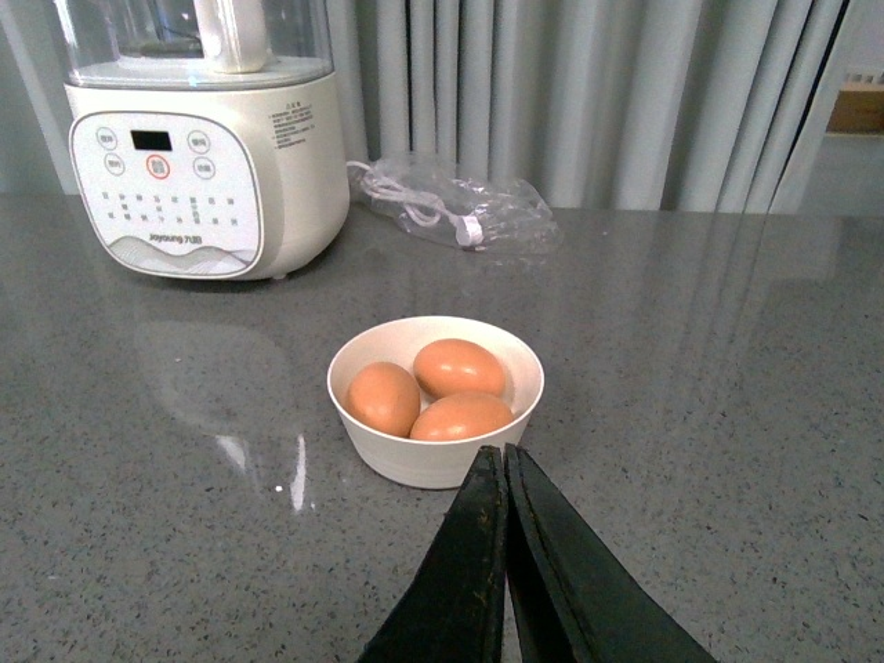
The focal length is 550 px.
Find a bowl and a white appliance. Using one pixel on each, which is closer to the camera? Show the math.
Bowl: at (419, 463), depth ≈ 26.9 cm
White appliance: at (207, 138), depth ≈ 39.9 cm
Compare the depths: 26.9 < 39.9
Answer: bowl
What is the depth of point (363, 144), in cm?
67.7
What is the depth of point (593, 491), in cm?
29.3
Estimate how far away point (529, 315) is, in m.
0.458
